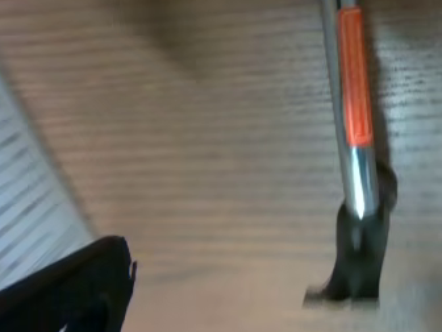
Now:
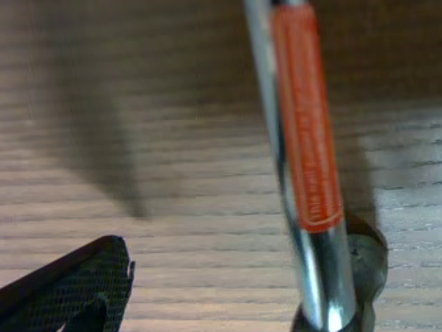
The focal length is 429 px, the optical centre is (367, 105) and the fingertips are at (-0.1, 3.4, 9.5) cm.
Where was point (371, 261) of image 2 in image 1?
[386, 188]
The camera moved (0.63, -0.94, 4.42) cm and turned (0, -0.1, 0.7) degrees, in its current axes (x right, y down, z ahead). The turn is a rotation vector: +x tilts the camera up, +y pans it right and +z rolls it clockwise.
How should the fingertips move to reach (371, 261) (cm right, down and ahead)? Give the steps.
Same point in image 1: (386, 188)
Lens distortion: small
Without the rotation = (386, 188) rotated by (0, 0.1, -0.7) degrees = (388, 188)
Disparity in y = 188 - 261 = -73 px
Pixels from centre = 188 - 105 = 83 px
Depth = (focal length * move down - pixels from centre * move ahead) / disparity = (429 * (-0.94) - 83 * 4.42) / (-73) = (-403.26 - 366.86) / (-73) = -770.12 / (-73) = 10.5 cm
Right of the camera = (x - centre x) * depth / focal length = (371 - 367) * 10.5 / 429 = 0.1 cm
Down from the camera = (y - centre y) * depth / focal length = (261 - 105) * 10.5 / 429 = 3.8 cm
From the fingertips = (right, down, depth) - fingertips = (0.1, 3.8, 10.5) - (-0.1, 3.4, 9.5) = (0.2, 0.4, 1.0) cm
Between the fingers? maybe
